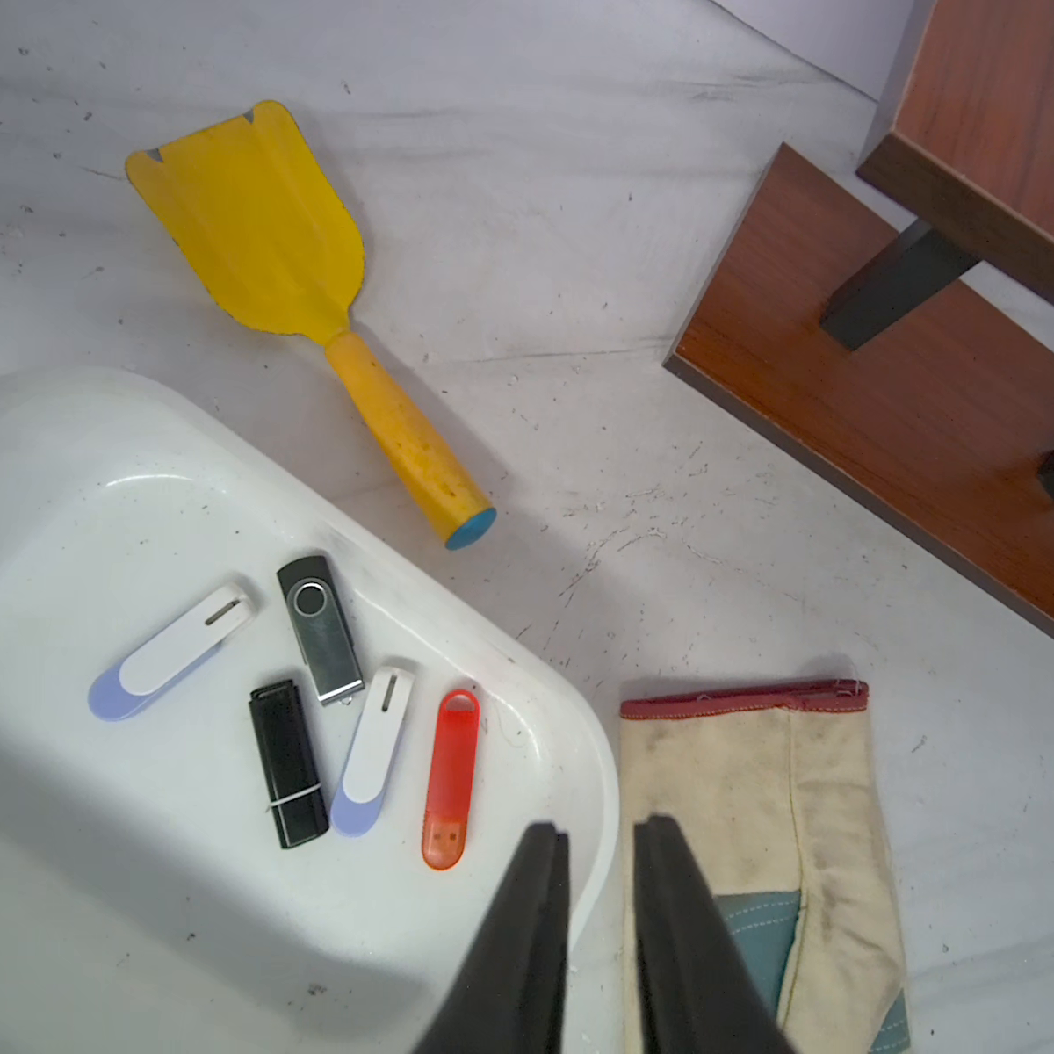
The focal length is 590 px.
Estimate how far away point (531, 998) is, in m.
0.066
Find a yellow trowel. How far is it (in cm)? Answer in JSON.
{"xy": [235, 188], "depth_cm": 25.7}
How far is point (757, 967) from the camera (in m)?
0.260
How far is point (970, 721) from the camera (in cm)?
32.2
